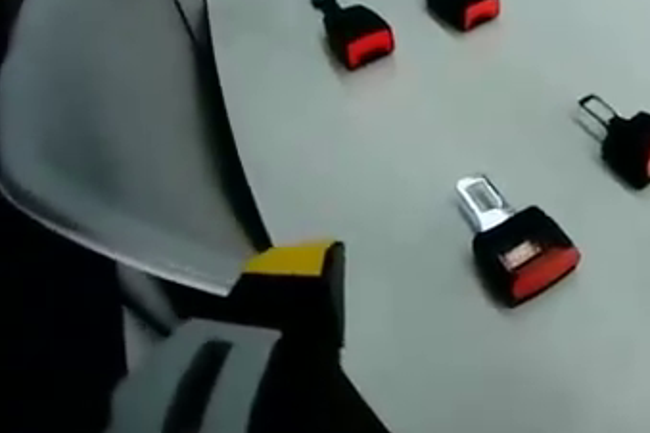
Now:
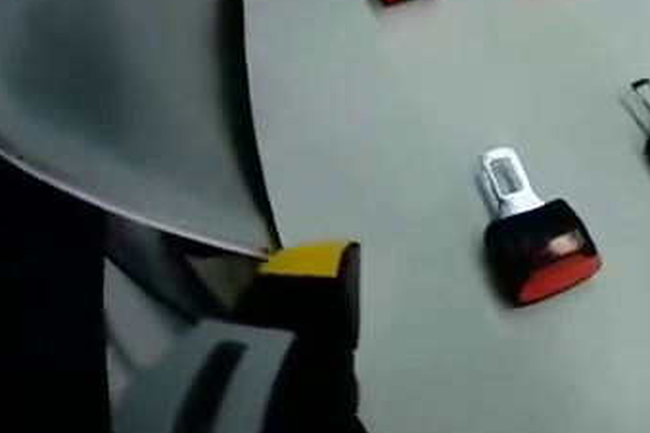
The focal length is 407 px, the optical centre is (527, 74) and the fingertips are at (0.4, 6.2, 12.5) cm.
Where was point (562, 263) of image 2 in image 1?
[546, 259]
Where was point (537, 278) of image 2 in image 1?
[526, 276]
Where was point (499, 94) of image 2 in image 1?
[462, 131]
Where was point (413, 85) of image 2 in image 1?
[385, 135]
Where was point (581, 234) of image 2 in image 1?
[558, 233]
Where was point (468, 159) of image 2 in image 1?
[445, 189]
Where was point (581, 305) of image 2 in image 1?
[570, 295]
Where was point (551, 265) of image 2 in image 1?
[536, 263]
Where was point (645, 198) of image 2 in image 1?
[608, 194]
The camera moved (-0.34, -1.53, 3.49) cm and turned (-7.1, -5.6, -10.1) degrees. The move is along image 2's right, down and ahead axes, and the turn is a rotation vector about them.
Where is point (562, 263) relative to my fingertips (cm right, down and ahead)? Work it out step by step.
In image 1: (546, 259)
Lens distortion: large, but it mostly cancels out here
Corrected for the turn = (546, 259) rotated by (7.1, 5.6, 10.1) degrees = (557, 206)
Parallax in y = 206 − 263 = -57 px
Pixels from centre = 206 − 74 = 132 px
Depth = (focal length × move down − pixels from centre × move ahead) / parallax = (407 × (-1.53) − 132 × 3.49) / (-57) = (-622.71 − 460.68) / (-57) = -1083.39 / (-57) = 19.0 cm
Right of the camera ≈ 1.8 cm
Down from the camera ≈ 9.7 cm
From the fingertips = (right, down, depth) − fingertips = (1.8, 9.7, 19.0) − (0.4, 6.2, 12.5) = (1.4, 3.5, 6.5) cm
Between the fingers? no
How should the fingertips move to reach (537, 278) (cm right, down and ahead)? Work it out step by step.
In image 1: (526, 276)
Lens distortion: large, but it mostly cancels out here
Corrected for the turn = (526, 276) rotated by (7.1, 5.6, 10.1) degrees = (535, 217)
Parallax in y = 217 − 278 = -61 px
Pixels from centre = 217 − 74 = 143 px
Depth = (focal length × move down − pixels from centre × move ahead) / parallax = (407 × (-1.53) − 143 × 3.49) / (-61) = (-622.71 − 499.07) / (-61) = -1121.78 / (-61) = 18.4 cm
Right of the camera ≈ 0.5 cm
Down from the camera ≈ 10.2 cm
From the fingertips = (right, down, depth) − fingertips = (0.5, 10.2, 18.4) − (0.4, 6.2, 12.5) = (0.1, 4.0, 5.9) cm
Between the fingers? no
